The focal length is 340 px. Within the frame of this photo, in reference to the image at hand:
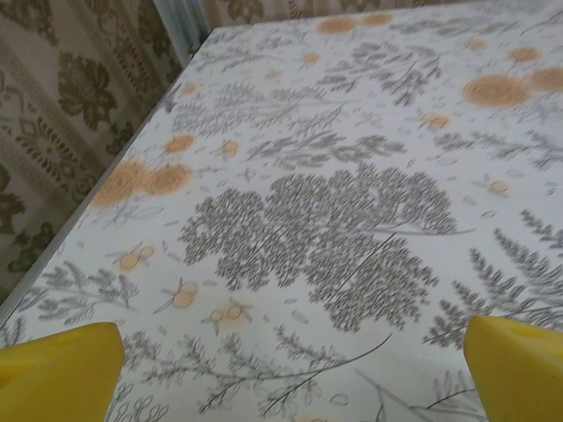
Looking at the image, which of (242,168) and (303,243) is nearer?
(303,243)

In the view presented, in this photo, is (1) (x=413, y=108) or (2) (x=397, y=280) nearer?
(2) (x=397, y=280)

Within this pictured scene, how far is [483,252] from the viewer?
0.546 ft

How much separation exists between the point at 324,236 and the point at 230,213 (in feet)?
0.20

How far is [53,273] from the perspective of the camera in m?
0.21

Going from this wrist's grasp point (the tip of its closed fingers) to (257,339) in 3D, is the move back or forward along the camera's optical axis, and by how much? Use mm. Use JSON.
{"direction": "forward", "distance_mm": 66}

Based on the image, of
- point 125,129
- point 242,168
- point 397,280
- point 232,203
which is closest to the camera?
point 397,280

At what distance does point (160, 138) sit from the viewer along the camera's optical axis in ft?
0.92

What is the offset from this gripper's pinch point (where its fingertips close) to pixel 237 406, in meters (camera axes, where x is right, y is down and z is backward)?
(-0.022, 0.048, -0.049)

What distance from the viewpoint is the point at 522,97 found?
23.2 centimetres

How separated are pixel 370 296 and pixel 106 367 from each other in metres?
0.12

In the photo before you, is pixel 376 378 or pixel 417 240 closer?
pixel 376 378

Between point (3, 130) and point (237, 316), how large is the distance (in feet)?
0.78

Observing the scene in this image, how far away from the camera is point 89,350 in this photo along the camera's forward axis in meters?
0.08

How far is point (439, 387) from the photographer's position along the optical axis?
5.28 inches

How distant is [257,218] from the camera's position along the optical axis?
20.7cm

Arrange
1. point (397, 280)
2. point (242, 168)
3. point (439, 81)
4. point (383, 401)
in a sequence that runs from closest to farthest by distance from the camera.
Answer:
point (383, 401), point (397, 280), point (242, 168), point (439, 81)

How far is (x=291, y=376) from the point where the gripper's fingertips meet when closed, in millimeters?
65

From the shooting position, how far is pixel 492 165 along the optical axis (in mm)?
200

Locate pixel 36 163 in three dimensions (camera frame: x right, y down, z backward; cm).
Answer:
(-20.7, -4.1, -28.3)

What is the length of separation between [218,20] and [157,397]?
44.4 cm

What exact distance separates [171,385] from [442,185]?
0.18 meters

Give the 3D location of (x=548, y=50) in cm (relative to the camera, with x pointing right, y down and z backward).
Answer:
(20.2, -12.3, -26.0)

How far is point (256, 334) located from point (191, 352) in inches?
1.27

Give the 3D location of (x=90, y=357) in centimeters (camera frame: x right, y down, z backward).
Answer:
(-4.7, 3.5, -8.1)

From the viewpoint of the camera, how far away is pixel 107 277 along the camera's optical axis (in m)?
0.20

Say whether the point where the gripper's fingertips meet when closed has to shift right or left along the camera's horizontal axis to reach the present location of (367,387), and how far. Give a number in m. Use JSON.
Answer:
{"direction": "right", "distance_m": 0.032}
